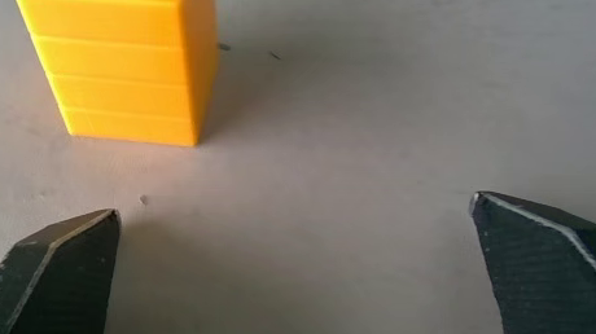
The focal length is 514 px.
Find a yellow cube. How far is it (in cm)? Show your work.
Position in the image: (121, 19)
Opposite edges: (22, 14), (216, 24)
Apparent size = sqrt((216 - 22)**2 + (24 - 14)**2) = 194 px
Actual size ~ 3.9 cm
Distance from the camera = focal length * actual size / apparent size = 514 * 3.9 / 194 = 10.3 cm
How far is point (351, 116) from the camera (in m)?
0.123
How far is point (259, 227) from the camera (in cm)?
10.6
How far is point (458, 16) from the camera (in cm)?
14.9
